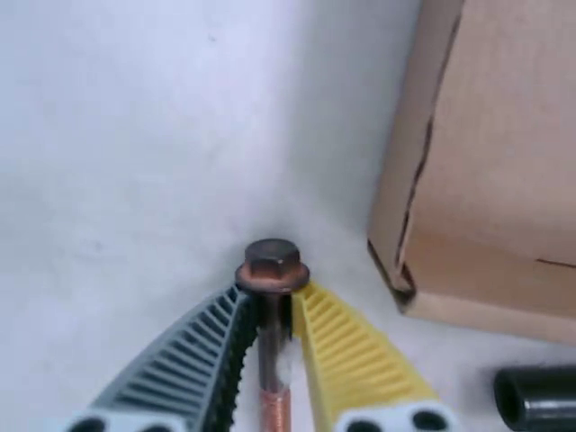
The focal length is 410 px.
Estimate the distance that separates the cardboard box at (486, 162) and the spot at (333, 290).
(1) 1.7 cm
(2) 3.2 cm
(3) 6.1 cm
3
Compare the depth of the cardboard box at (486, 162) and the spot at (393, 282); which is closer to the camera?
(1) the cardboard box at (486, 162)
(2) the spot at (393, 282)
2
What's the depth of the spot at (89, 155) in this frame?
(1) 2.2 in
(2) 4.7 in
2
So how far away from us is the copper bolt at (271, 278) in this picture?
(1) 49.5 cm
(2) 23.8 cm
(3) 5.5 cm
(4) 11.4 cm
4
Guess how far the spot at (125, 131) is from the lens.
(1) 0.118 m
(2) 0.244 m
1
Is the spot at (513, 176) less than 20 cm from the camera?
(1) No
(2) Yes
2
